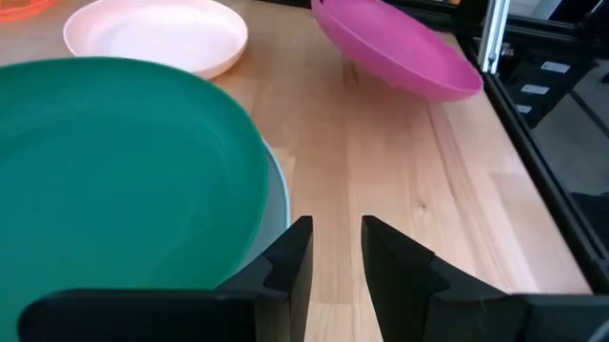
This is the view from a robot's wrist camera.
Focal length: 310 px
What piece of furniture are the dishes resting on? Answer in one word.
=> Table
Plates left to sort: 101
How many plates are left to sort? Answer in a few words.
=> 101 plates
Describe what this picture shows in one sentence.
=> A black two-fingered gripper is held over a light wooden surface with a large green plate, a pale blue one beneath it, a pale pink dish and a tilted bright pink dish.
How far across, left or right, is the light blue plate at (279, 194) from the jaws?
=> 30 mm to the left
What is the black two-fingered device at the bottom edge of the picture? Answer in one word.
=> Gripper
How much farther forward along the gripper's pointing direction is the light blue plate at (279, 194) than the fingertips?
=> 104 mm
